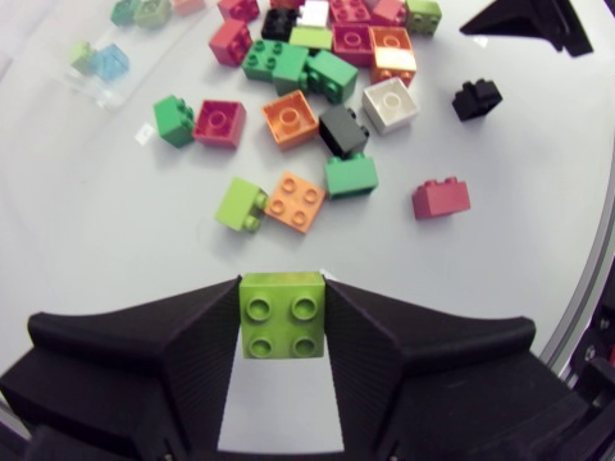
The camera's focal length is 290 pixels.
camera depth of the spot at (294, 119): 19.8 cm
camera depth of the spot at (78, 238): 21.8 cm
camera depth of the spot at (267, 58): 19.3 cm
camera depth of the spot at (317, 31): 18.4 cm
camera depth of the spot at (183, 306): 6.5 cm
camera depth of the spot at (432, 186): 17.4 cm
